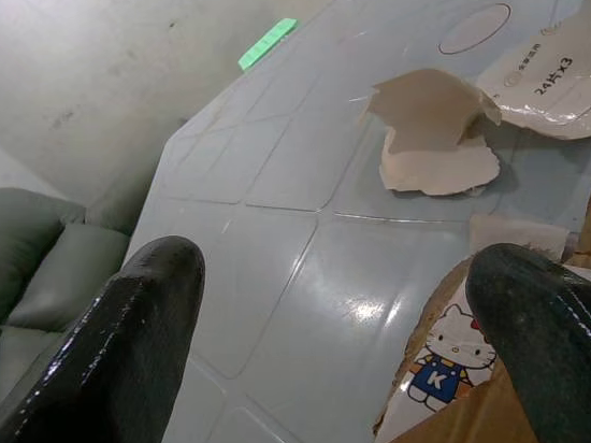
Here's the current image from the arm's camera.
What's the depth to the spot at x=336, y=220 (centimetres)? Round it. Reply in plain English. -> In this image, the depth of the spot at x=336, y=220 is roughly 24 centimeters.
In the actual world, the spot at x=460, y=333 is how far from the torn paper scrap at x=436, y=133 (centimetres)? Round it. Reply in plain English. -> distance from the spot at x=460, y=333 to the torn paper scrap at x=436, y=133 is roughly 11 centimeters
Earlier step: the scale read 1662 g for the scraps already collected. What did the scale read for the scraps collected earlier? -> 1662 g
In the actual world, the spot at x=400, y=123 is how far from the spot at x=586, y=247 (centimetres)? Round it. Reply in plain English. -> The spot at x=586, y=247 lies at a distance from the spot at x=400, y=123 of about 12 centimeters.
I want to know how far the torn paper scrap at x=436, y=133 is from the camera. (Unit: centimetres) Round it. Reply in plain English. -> Looking through the camera, the torn paper scrap at x=436, y=133 is about 21 centimeters away.
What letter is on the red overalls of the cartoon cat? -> The cartoon cat's overalls are blue, not red, and the letter on them is K.
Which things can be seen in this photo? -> Two black gripper fingers, torn paper and cardboard, a cartoon cat picture, a pale tabletop, a green strip, a dark green sofa
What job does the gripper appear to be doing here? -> It seems to be picking up or clearing torn bits of paper and cardboard from a table.
